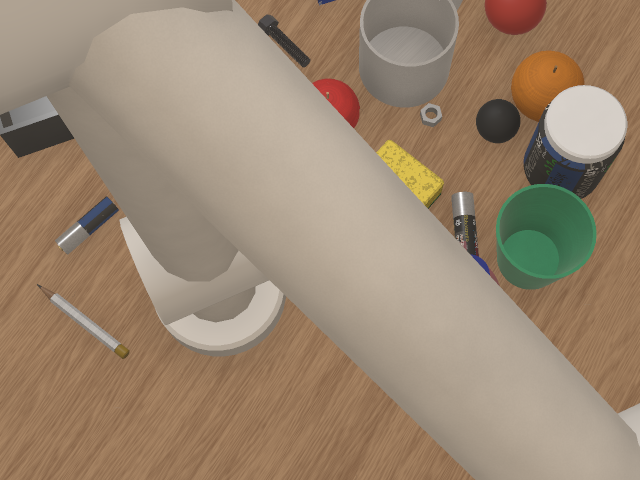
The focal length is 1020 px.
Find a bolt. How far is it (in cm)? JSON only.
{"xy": [283, 39], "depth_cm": 102.7}
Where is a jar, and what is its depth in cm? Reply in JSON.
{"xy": [576, 140], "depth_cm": 88.2}
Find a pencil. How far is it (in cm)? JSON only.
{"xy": [86, 323], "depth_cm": 94.7}
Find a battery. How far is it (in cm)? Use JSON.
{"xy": [86, 225], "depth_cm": 96.7}
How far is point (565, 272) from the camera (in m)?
0.872
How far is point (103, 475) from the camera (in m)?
0.914
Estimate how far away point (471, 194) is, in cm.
96.8
